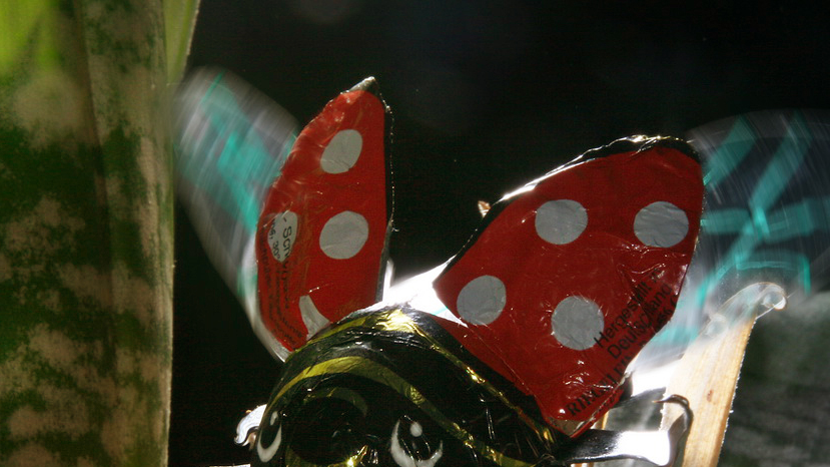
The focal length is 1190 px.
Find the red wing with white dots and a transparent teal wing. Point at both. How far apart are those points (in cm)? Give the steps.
Red wing with white dots: pixel (581, 272), depth: about 11.0 cm
Transparent teal wing: pixel (788, 207), depth: about 11.6 cm
Gap across the image: about 2.2 cm
Depth gap = 11.6 - 11.0 = 0.6 cm
Distance = sqrt(gap across the image^2 + depth gap^2) = sqrt(2.2^2 + 0.6^2) = 2.3 cm
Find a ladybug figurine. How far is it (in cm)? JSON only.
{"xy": [495, 302], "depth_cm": 11.0}
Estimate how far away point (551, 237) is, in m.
0.11
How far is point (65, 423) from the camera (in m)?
0.14
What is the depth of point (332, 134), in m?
0.12
